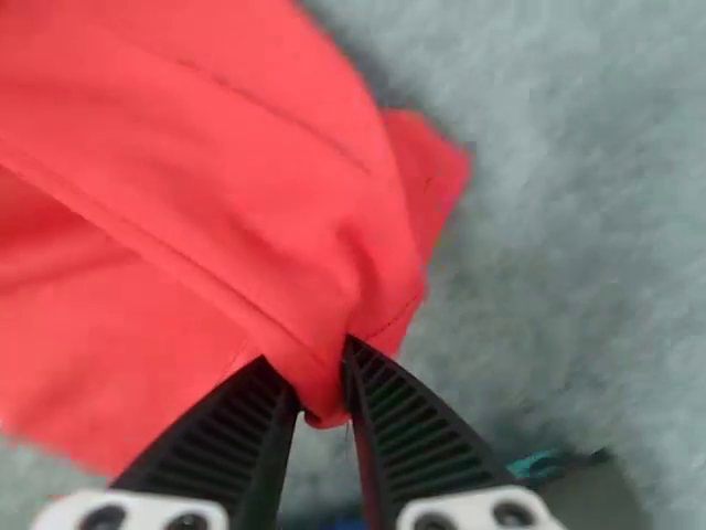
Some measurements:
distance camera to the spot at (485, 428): 220 mm.
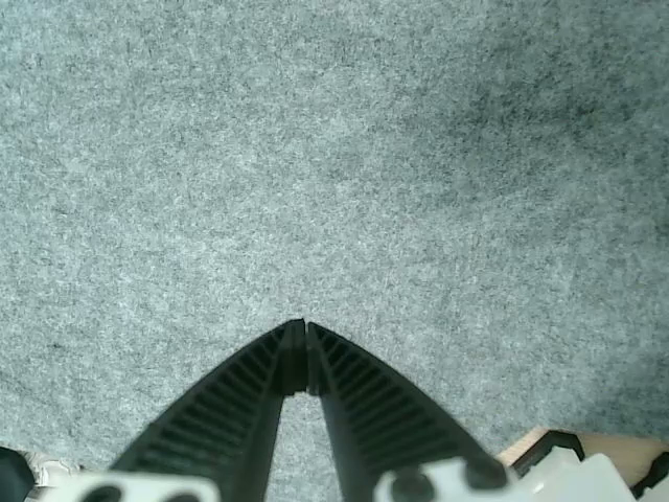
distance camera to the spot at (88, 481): 74 mm.
